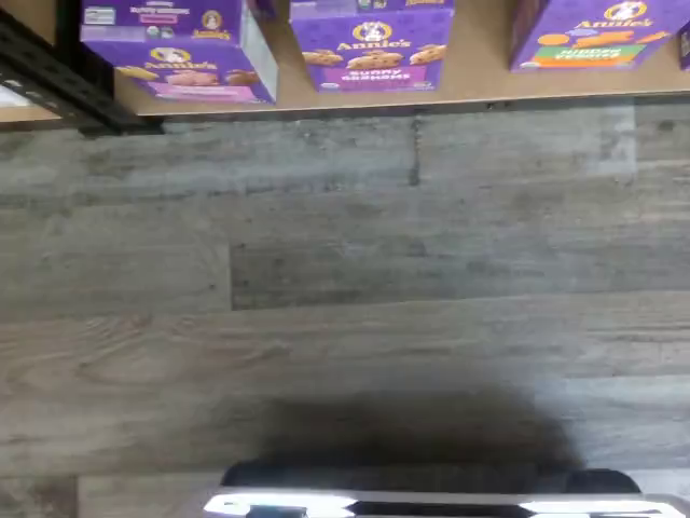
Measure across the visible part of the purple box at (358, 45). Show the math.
True span ≈ 13.6 cm
Endpoints: (300, 45), (445, 45)
Apparent span = 445 - 300 = 145 px
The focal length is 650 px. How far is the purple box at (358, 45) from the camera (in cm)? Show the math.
Depth = focal length × true span / apparent span = 650 × 13.6 / 145 = 61.0 cm
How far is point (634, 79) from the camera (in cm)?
73.6
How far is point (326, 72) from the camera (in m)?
0.676
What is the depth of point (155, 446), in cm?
81.2
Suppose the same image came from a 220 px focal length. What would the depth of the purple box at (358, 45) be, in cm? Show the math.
Depth = focal length × true span / apparent span = 220 × 13.6 / 145 = 20.6 cm
